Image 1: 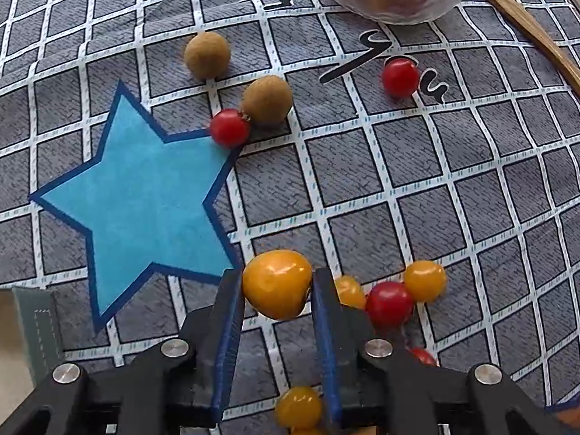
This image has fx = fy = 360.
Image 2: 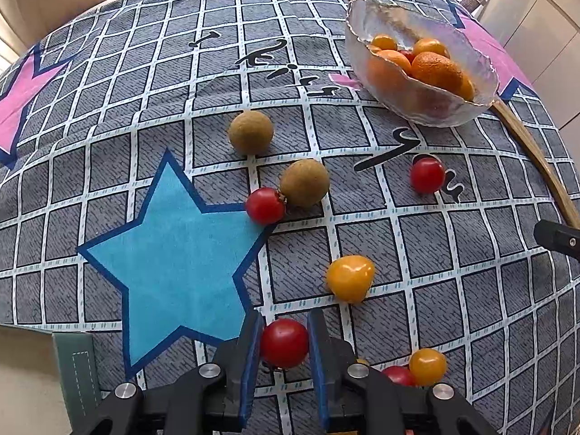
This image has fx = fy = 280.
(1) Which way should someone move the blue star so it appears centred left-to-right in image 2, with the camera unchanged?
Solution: right
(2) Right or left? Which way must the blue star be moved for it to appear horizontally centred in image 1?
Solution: right
